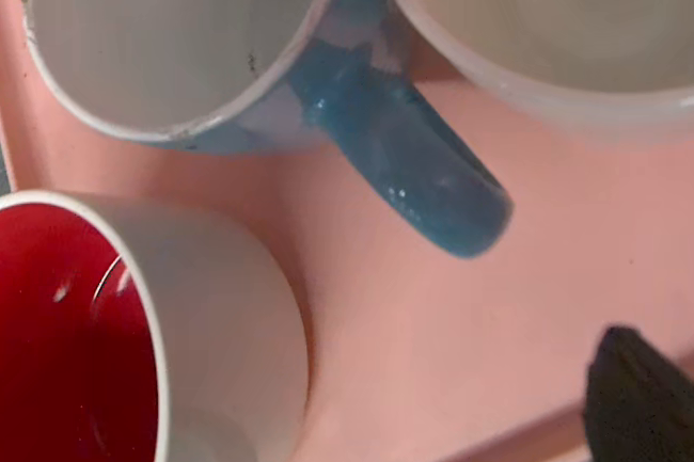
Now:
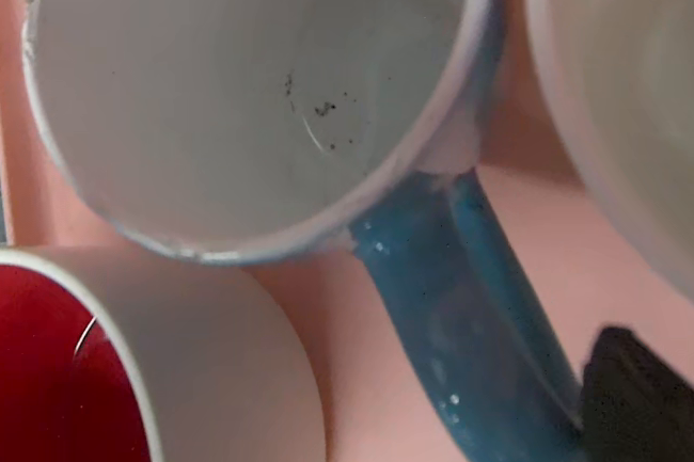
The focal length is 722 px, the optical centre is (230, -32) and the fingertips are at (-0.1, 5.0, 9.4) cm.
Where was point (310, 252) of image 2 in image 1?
[270, 140]
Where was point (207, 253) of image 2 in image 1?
[189, 128]
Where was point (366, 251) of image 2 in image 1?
[311, 111]
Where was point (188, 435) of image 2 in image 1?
[183, 319]
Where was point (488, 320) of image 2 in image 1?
[416, 133]
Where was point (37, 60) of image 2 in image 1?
[37, 40]
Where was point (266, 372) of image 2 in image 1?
[250, 282]
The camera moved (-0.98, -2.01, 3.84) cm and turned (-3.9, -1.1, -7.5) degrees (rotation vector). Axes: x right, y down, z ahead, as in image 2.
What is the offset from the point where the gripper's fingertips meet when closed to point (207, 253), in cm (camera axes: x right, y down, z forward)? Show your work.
Match in image 1: (189, 128)
Lens distortion: small
With the camera's turn undone = (189, 128) rotated by (3.9, 1.1, 7.5) degrees = (186, 71)
Parallax in y = 71 − 253 = -182 px
Pixels from centre = 71 − (-32) = 103 px
Depth = (focal length × move down − pixels from centre × move ahead) / parallax = (722 × (-2.01) − 103 × 3.84) / (-182) = (-1451.22 − 395.52) / (-182) = -1846.74 / (-182) = 10.1 cm
Right of the camera ≈ -0.3 cm
Down from the camera ≈ 3.8 cm
From the fingertips = (right, down, depth) − fingertips = (-0.3, 3.8, 10.1) − (-0.1, 5.0, 9.4) = (-0.2, -1.2, 0.7) cm
Between the fingers? maybe
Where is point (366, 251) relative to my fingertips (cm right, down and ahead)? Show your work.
Match in image 1: (311, 111)
Lens distortion: small
With the camera's turn undone = (311, 111) rotated by (3.9, 1.1, 7.5) degrees = (308, 71)
Parallax in y = 71 − 251 = -180 px
Pixels from centre = 71 − (-32) = 103 px
Depth = (focal length × move down − pixels from centre × move ahead) / parallax = (722 × (-2.01) − 103 × 3.84) / (-180) = (-1451.22 − 395.52) / (-180) = -1846.74 / (-180) = 10.3 cm
Right of the camera ≈ 1.9 cm
Down from the camera ≈ 3.8 cm
From the fingertips = (right, down, depth) − fingertips = (1.9, 3.8, 10.3) − (-0.1, 5.0, 9.4) = (2.0, -1.2, 0.9) cm
Between the fingers? maybe
